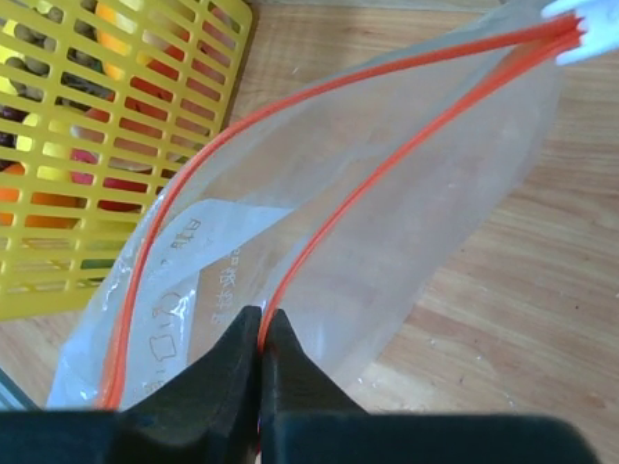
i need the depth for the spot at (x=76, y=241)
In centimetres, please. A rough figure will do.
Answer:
37cm
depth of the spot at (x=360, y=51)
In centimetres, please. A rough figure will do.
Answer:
39cm
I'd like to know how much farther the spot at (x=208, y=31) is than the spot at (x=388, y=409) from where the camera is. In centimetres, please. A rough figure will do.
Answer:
6cm
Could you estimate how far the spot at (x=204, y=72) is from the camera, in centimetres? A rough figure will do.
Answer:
42cm
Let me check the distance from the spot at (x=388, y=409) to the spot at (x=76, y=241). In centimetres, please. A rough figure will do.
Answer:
24cm
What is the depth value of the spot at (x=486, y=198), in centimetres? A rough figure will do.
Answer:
33cm
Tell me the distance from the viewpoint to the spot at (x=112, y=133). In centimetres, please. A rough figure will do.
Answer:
36cm
